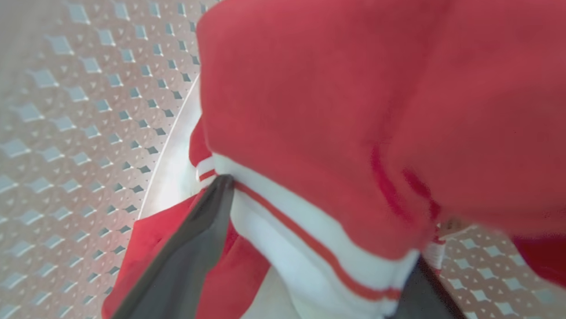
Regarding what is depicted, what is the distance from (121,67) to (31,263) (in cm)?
8.1

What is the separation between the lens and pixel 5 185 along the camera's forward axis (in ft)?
0.272

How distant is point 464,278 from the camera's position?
169 mm

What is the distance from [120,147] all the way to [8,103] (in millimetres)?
55

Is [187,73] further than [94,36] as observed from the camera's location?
Yes

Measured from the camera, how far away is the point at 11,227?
8.8cm

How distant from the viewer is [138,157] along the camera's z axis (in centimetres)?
14.7

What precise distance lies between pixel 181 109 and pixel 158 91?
27 millimetres

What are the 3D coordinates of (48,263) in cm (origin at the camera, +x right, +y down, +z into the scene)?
(-9.2, 4.1, 10.6)

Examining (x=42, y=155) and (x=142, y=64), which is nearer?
(x=42, y=155)

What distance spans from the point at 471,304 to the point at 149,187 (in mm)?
200

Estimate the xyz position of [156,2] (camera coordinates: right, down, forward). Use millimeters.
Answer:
(-52, -64, 116)

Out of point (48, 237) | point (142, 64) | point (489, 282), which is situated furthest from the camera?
point (489, 282)

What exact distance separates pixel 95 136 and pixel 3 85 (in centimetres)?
4.1

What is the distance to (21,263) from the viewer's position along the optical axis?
9.4 cm

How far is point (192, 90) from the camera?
17.3 cm

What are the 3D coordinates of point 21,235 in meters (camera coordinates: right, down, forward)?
(-0.089, 0.026, 0.093)

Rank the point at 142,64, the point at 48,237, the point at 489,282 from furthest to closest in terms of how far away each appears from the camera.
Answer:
1. the point at 489,282
2. the point at 142,64
3. the point at 48,237

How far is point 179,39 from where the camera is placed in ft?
0.463

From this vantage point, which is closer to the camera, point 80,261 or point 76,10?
point 76,10

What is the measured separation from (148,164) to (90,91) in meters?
0.061

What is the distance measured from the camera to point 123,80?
11.7 centimetres

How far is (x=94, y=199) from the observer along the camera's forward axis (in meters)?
0.125
